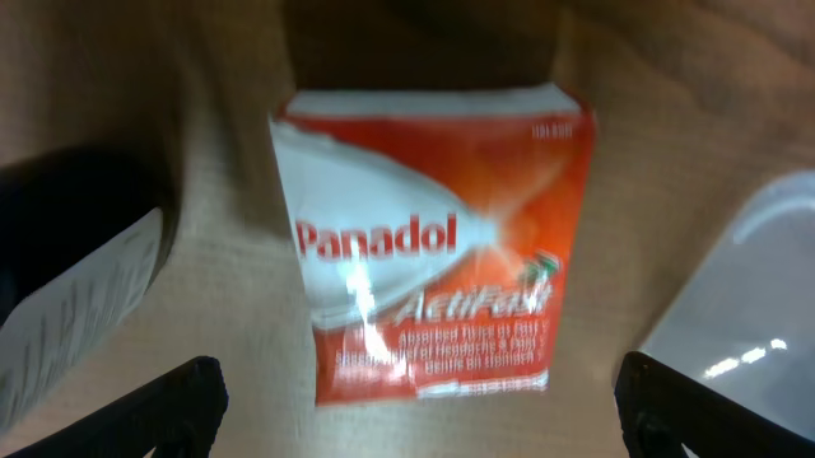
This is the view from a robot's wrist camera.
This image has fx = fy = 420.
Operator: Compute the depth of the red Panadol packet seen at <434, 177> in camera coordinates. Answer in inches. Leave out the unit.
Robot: 3.6
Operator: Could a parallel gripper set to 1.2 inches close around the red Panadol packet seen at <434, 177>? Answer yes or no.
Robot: No
